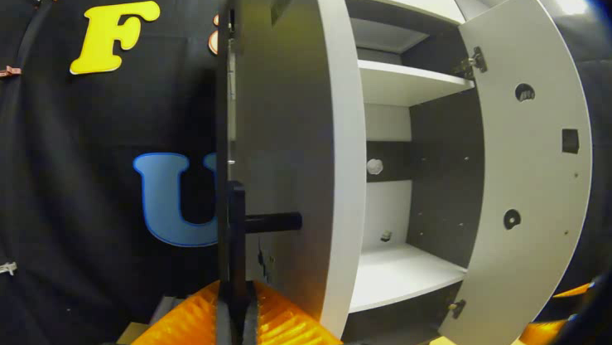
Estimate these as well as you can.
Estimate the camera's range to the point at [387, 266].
5 inches.
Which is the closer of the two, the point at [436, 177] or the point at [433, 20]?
The point at [433, 20].
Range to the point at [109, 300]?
5 inches.
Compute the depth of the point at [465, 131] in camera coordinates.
4 inches.
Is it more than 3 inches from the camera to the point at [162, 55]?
Yes.
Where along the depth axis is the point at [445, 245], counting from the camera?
5 inches.
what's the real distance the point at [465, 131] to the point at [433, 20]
2 inches.
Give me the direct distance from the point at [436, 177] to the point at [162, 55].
7 inches.
